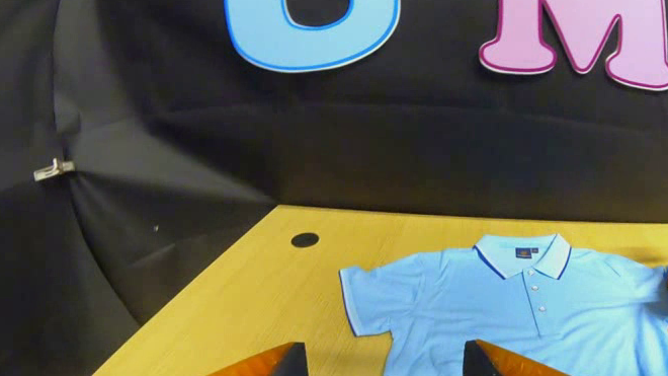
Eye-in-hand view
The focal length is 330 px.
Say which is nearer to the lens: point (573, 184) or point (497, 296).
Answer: point (497, 296)
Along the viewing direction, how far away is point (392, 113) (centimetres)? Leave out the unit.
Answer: 49.5
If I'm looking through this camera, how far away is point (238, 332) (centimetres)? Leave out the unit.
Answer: 39.4
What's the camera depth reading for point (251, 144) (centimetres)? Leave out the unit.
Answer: 60.8
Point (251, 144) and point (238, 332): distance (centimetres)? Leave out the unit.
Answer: 37.8
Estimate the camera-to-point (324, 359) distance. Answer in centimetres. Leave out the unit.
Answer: 34.1
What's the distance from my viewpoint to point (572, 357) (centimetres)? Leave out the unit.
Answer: 25.6
